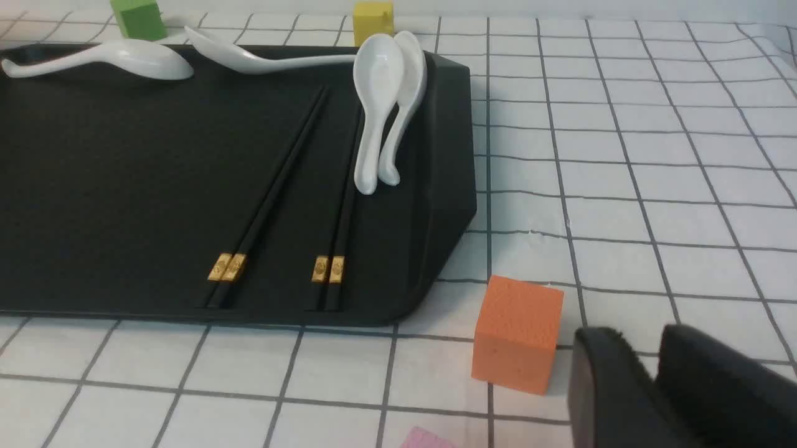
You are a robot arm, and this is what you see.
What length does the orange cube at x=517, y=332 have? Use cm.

4.9 centimetres

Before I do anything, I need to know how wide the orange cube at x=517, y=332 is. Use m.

0.035 metres

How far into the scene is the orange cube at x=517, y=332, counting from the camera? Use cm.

24.3 centimetres

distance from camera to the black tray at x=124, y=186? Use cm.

37.9 centimetres

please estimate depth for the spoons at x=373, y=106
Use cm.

42.0 centimetres

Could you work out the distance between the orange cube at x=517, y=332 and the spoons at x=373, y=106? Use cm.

23.6 centimetres

